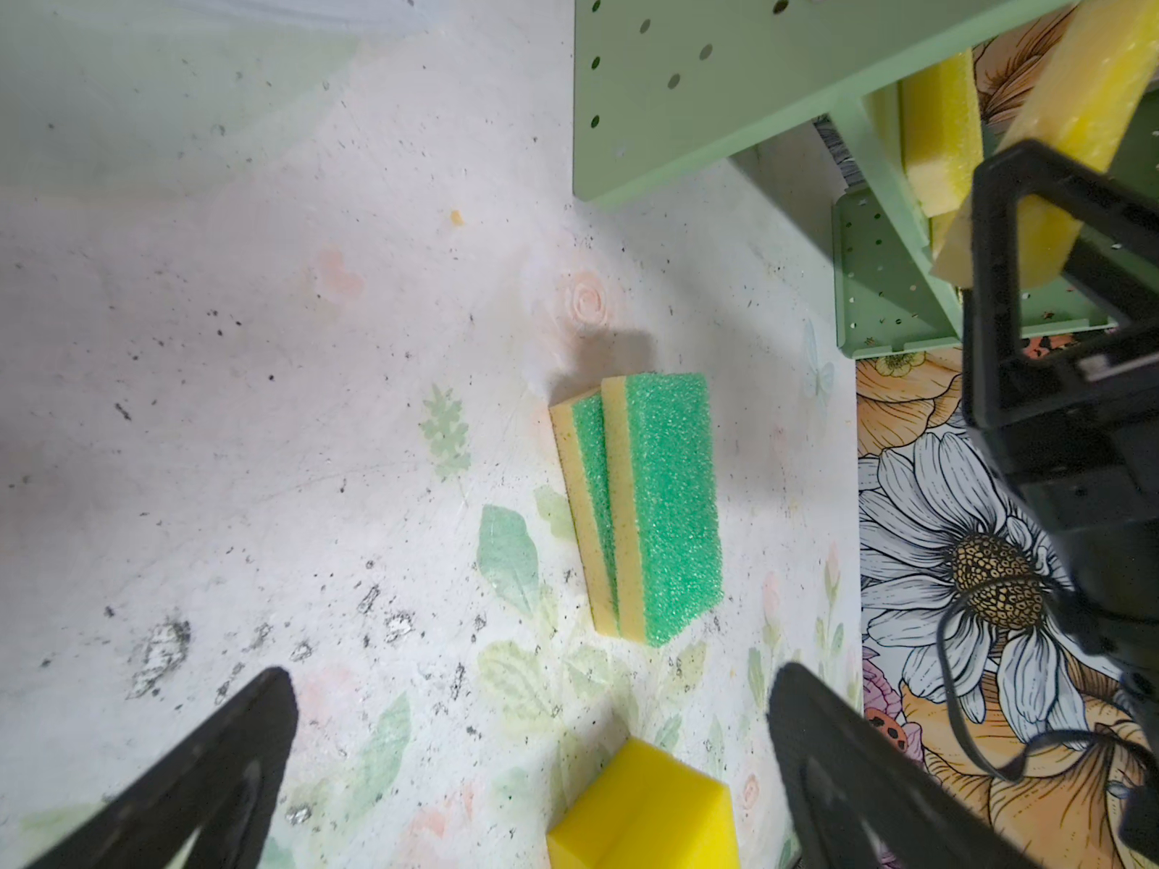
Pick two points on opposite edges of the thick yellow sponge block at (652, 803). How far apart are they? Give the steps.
Physical size ≈ 7.4 cm
Edge pixels: (574, 803), (731, 803)
Apparent size = 731 - 574 = 157 px
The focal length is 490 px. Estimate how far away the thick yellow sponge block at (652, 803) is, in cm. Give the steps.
Distance = focal length × physical size / apparent size = 490 × 7.4 / 157 = 23.1 cm
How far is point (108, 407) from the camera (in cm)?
12.4
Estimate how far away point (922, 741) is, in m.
0.632
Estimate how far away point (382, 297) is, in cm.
17.9
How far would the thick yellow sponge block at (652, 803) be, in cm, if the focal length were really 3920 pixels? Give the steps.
Distance = focal length × physical size / apparent size = 3920 × 7.4 / 157 = 184.8 cm
